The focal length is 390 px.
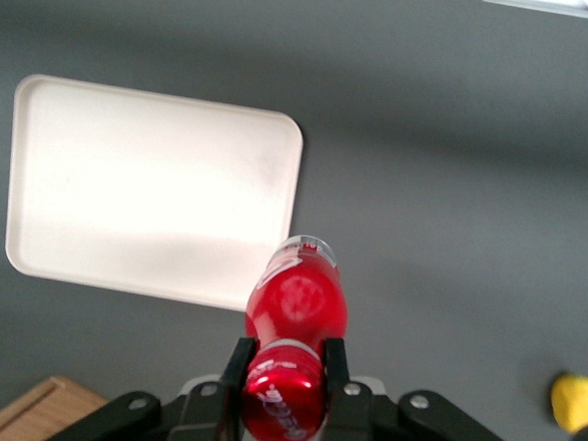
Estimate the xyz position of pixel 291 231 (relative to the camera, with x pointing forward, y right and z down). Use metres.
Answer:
(0.526, -0.002, 0.014)

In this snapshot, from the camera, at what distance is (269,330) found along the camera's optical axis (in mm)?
155

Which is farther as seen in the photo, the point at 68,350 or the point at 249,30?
the point at 68,350

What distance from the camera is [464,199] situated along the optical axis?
51.2cm

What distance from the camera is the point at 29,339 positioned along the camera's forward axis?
1.822ft

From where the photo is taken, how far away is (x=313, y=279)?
175mm

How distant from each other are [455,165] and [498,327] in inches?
9.28

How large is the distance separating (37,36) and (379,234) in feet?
1.695

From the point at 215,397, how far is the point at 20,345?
59.5 cm

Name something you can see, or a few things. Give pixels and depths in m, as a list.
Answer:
- red cap [282,397]: 0.114 m

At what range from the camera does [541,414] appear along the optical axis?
1.760ft

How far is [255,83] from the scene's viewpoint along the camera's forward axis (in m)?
0.509

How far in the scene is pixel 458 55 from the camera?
495 mm

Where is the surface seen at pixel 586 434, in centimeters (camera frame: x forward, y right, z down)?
(33.3, 26.5, 19.4)

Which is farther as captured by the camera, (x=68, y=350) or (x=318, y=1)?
(x=68, y=350)

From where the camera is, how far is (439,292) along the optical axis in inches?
20.69

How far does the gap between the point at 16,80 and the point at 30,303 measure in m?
0.302
